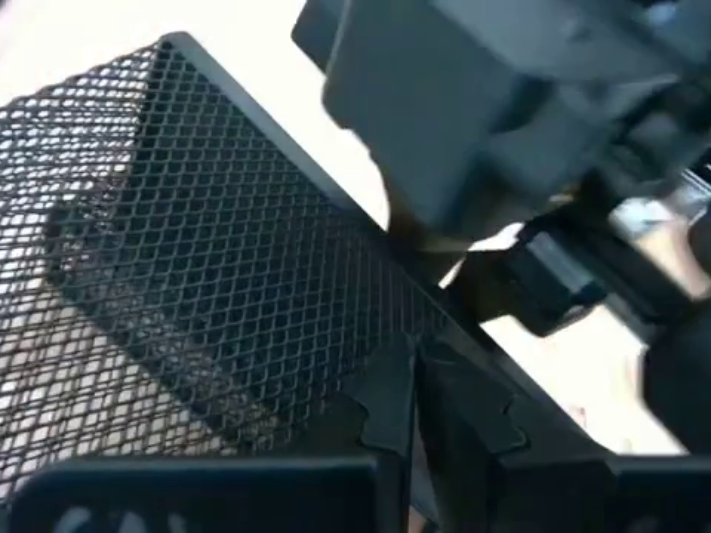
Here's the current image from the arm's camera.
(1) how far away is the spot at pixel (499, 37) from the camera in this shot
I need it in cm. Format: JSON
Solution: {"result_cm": 7.1}
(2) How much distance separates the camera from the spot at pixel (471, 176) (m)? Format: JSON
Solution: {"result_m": 0.081}
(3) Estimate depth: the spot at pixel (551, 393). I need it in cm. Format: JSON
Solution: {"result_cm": 29.0}
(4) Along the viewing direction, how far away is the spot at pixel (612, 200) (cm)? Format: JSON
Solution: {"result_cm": 12.1}
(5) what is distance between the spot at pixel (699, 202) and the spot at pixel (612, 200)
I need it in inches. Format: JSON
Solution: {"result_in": 19.2}
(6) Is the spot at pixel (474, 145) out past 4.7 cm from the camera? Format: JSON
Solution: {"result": true}
